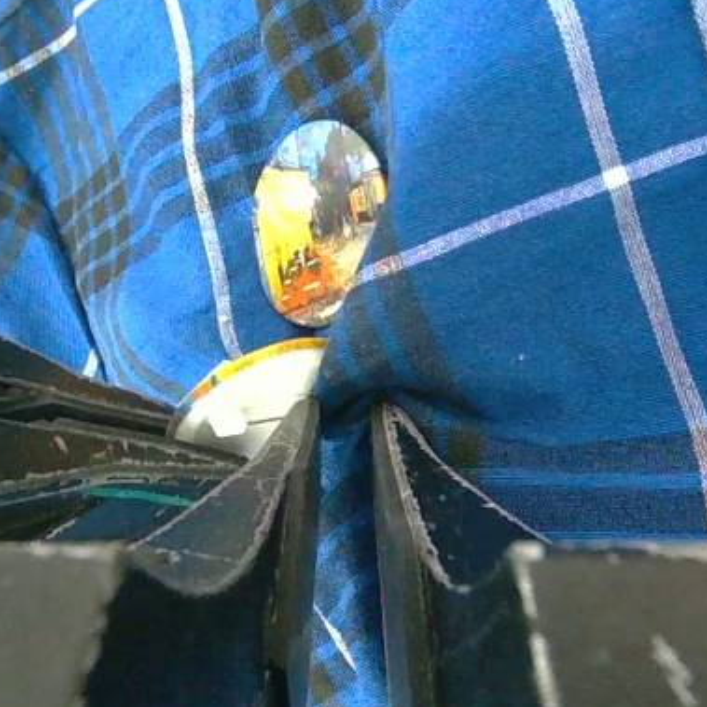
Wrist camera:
Find the displacement vector from the gripper fingertips to the shiny round badge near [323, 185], in millimeters, with components along the camera axes, x right, y down, z forward.
(-5, -49, 7)

